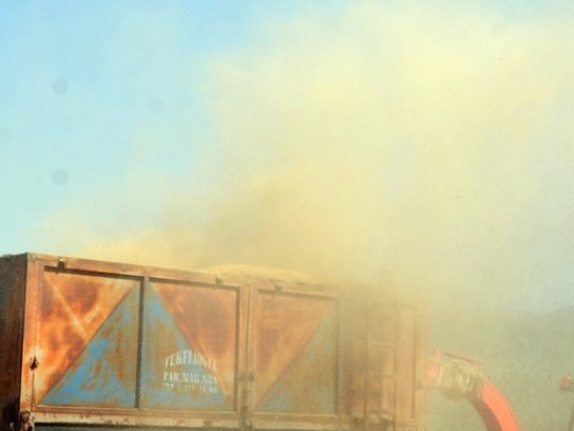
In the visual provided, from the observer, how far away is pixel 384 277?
1455 centimetres

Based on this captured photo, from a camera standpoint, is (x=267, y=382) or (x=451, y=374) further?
(x=451, y=374)

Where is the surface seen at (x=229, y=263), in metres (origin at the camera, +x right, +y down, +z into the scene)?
(-0.77, 0.66, 17.12)

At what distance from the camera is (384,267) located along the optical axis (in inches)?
675

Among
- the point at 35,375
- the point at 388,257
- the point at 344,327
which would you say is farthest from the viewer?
the point at 388,257

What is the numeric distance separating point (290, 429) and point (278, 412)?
213 millimetres

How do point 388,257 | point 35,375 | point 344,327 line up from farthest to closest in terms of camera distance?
point 388,257 → point 344,327 → point 35,375

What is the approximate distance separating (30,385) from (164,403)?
133 centimetres

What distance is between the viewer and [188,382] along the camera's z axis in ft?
39.0

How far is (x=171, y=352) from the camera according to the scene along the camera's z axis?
11848mm

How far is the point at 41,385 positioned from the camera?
11.0m

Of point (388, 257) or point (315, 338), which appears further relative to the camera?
point (388, 257)

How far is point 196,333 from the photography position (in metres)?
12.0

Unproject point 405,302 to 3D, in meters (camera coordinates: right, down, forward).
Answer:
(1.32, 0.97, 13.87)

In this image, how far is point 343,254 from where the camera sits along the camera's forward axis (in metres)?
18.9

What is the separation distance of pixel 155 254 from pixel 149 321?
5.38 metres

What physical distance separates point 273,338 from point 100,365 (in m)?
1.96

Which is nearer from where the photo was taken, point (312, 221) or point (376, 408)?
point (376, 408)

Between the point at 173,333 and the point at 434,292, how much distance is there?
6653 millimetres

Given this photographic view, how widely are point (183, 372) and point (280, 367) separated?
1157 millimetres

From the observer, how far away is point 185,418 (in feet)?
38.6

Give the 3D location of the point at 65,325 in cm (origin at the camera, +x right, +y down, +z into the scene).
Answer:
(-195, 98, 1129)

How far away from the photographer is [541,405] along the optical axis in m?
54.1
